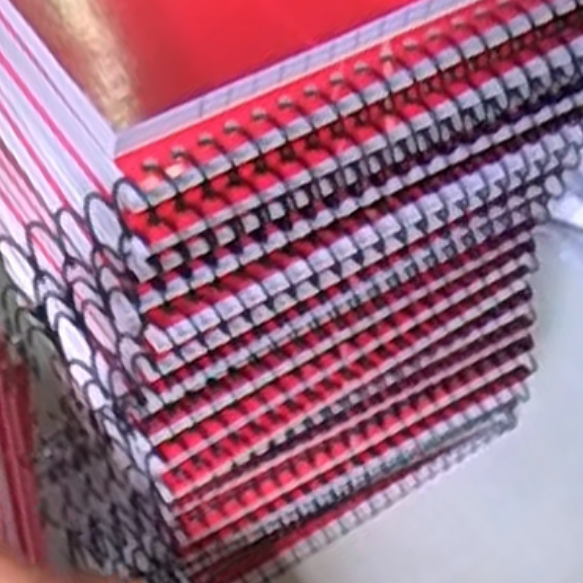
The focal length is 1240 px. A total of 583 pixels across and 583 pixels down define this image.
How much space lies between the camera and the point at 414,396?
38.2cm

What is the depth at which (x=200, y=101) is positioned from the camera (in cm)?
24.8

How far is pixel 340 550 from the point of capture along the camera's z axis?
407mm

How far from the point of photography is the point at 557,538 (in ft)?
1.372

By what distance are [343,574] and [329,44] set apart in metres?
0.203

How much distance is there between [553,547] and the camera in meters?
0.416

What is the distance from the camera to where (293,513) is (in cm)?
37.7

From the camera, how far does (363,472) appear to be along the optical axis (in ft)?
1.270

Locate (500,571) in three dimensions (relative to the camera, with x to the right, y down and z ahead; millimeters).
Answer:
(69, 93, 409)

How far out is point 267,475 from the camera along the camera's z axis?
1.203 ft

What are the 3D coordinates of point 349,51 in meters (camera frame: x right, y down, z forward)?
(0.012, -0.049, 0.261)

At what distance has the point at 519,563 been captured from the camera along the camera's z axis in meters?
0.411

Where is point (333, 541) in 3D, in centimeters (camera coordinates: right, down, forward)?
(1.4, 8.3, 40.8)
